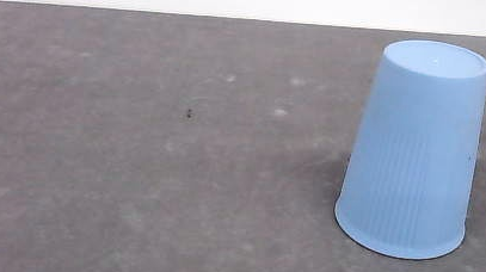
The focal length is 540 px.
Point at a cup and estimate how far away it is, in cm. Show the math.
Location: (404, 199)
Opposite edges: (394, 255), (428, 41)
Size in the image = √((428 - 394)² + (255 - 41)²) = 217 px
Actual size ≈ 12.5 cm
Distance from the camera = focal length · actual size / size in the image = 540 · 12.5 / 217 = 31.1 cm
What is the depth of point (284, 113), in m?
0.47
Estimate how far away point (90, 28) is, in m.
0.61
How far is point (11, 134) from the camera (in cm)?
40.0
